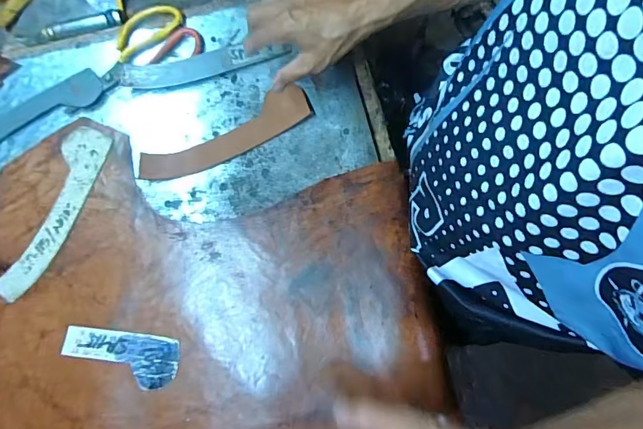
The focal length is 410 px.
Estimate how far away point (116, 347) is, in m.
0.438
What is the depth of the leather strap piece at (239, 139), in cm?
49.8
